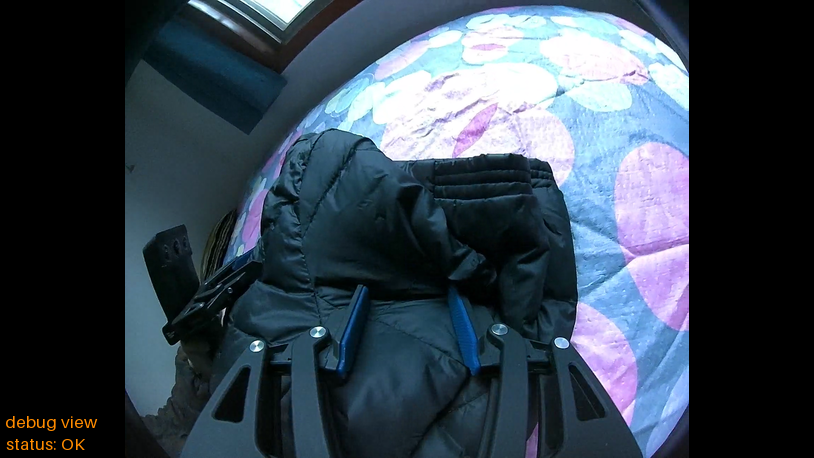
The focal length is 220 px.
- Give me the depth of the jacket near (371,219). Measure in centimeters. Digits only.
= 11.6
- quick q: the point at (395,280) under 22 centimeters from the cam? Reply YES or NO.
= YES
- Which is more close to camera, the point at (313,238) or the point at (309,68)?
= point at (313,238)
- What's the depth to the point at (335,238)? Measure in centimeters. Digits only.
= 12.7
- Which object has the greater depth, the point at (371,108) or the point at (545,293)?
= point at (371,108)
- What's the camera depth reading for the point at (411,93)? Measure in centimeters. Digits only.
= 26.2
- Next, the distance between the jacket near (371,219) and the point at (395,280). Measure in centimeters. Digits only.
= 3.6
